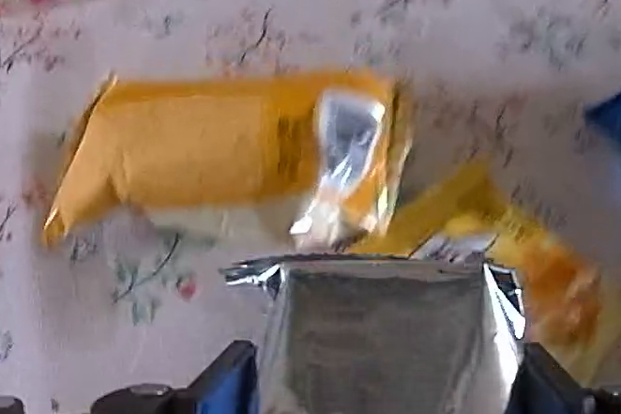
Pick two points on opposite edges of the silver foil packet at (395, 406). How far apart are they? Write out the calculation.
Real size: about 4.8 cm
Edge pixels: (254, 403), (520, 409)
Size in the image = sqrt((520 - 254)^2 + (409 - 403)^2) = 266 px
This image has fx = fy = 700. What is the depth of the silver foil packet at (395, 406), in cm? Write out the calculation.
Distance = focal length * real size / size in the image = 700 * 4.8 / 266 = 12.6 cm
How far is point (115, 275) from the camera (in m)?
0.220
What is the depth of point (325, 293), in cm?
13.5
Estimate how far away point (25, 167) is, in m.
0.248
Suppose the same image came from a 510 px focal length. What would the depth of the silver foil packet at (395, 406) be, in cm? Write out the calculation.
Distance = focal length * real size / size in the image = 510 * 4.8 / 266 = 9.2 cm
